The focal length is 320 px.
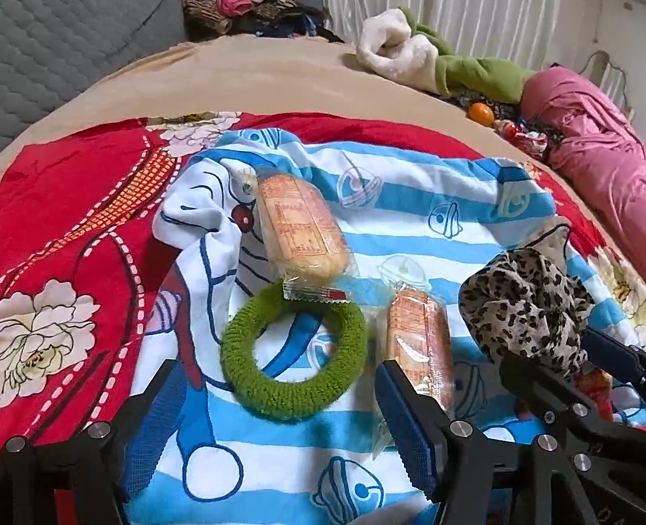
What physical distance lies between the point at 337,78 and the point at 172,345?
71.0 cm

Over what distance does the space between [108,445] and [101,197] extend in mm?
227

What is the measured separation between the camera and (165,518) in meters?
0.068

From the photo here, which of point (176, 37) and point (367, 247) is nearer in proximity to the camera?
point (367, 247)

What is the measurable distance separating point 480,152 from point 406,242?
1.178ft

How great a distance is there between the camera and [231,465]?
105 mm

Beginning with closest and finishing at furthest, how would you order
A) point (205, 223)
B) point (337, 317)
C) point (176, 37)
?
point (205, 223), point (337, 317), point (176, 37)

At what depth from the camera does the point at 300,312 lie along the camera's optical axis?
0.180 metres

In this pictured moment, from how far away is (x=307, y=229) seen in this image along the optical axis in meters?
0.166

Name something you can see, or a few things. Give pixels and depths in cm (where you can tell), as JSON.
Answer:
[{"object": "green knitted hair ring", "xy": [237, 370]}, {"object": "blue-striped cartoon cloth", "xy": [391, 180], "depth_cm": 23.9}, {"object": "smaller wrapped cake", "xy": [418, 340], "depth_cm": 15.3}, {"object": "red floral cover", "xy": [30, 261], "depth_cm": 14.1}, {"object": "large wrapped cake", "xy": [298, 231], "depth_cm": 16.3}]

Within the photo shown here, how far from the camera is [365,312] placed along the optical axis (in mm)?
191

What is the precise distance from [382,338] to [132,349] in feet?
0.433

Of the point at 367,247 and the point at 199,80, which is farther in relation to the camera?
the point at 199,80

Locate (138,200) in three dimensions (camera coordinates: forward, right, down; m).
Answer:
(0.218, -0.144, -0.051)

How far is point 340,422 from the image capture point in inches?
5.62

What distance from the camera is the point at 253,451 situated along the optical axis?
116 mm

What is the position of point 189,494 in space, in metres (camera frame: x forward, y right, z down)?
(0.084, -0.045, 0.082)

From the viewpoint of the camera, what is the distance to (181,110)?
15.13 inches
